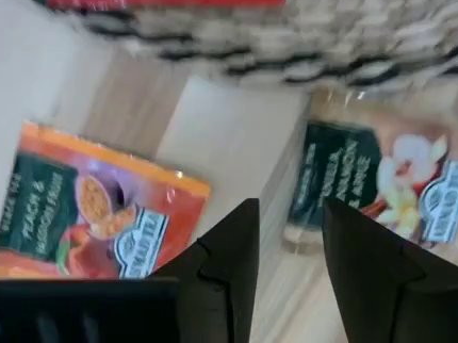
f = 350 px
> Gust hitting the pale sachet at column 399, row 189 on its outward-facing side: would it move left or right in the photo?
left
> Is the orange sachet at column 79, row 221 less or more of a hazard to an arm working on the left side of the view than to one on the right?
more
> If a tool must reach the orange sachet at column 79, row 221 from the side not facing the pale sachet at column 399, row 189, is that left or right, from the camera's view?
left
